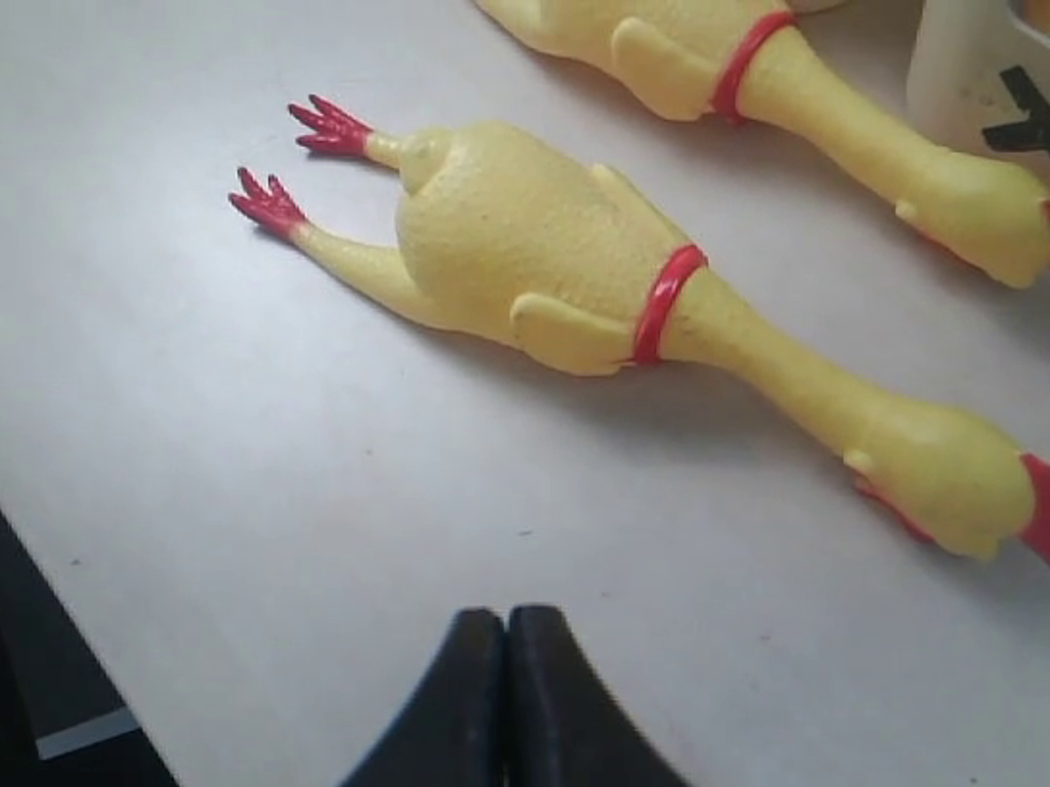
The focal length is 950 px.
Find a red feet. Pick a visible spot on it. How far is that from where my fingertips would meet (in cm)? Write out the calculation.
Where the fingertips would meet: pixel (502, 675), depth ≈ 12.0 cm
Red feet: pixel (340, 134), depth ≈ 47.1 cm
Ahead = object depth − fingertip depth = 47.1 − 12.0 = 35.1 cm
Right of the fingertips ≈ -8.1 cm
Down from the fingertips ≈ -17.5 cm
Straight-line distance = √(ahead² + right² + down²) = √(35.1² + (-8.1)² + (-17.5)²) = 40.0 cm
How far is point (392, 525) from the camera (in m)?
0.40
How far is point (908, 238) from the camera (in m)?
0.41
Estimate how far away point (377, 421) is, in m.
0.41
